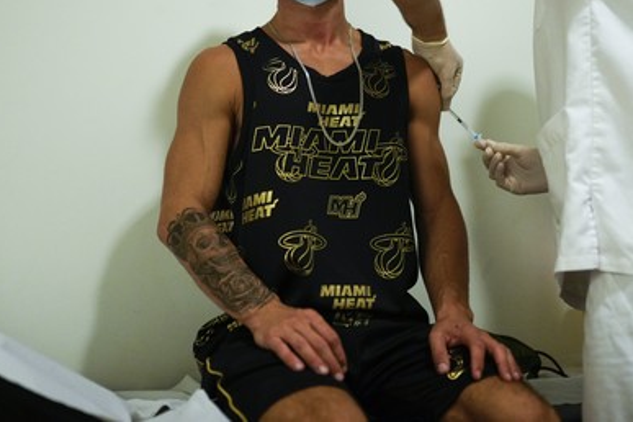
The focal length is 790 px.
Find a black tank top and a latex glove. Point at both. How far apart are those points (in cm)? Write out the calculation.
Black tank top: pixel (323, 182), depth ≈ 119.9 cm
Latex glove: pixel (442, 64), depth ≈ 135.1 cm
Difference in the image plane ≈ 27.5 cm
Depth difference = 135.1 − 119.9 = 15.2 cm
Distance = √(difference in the image plane² + depth difference²) = √(27.5² + 15.2²) = 31.4 cm
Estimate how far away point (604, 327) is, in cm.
95.7
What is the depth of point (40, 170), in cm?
135.2
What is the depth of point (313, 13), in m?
1.349
